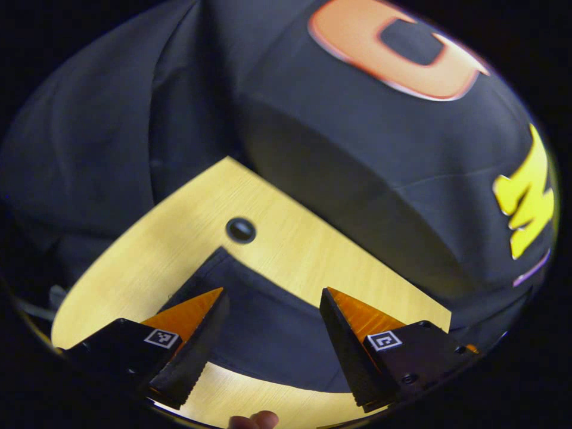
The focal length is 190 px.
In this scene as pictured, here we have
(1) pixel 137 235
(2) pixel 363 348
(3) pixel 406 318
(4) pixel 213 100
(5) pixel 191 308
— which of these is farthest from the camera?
(3) pixel 406 318

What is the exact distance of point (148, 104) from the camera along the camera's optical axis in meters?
0.291

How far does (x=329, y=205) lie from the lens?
384 millimetres

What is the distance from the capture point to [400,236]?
0.364m

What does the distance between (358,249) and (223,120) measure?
0.434 m

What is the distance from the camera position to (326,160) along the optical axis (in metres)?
0.317

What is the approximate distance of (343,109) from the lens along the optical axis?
0.807 feet

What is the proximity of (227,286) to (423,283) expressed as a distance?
56.5 centimetres

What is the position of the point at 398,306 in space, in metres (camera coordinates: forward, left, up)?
(0.362, -0.283, -0.257)

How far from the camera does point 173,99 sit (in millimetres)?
298

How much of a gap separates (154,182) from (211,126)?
0.329 m

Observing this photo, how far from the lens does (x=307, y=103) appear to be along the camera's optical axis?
256 mm

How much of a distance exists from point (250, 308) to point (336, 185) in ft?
0.912

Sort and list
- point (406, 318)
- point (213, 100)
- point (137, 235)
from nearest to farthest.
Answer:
1. point (137, 235)
2. point (213, 100)
3. point (406, 318)

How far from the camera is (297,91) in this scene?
244 mm

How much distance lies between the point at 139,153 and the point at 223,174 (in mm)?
288

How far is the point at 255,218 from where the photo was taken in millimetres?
341

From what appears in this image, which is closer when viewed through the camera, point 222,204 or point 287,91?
point 287,91

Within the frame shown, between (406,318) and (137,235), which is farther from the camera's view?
(406,318)

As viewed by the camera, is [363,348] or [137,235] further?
[137,235]

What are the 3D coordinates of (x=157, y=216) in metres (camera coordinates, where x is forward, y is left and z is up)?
(0.252, 0.203, -0.003)

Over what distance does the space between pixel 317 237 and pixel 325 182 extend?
0.128 meters

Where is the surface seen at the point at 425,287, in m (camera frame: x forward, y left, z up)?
(0.457, -0.460, -0.267)
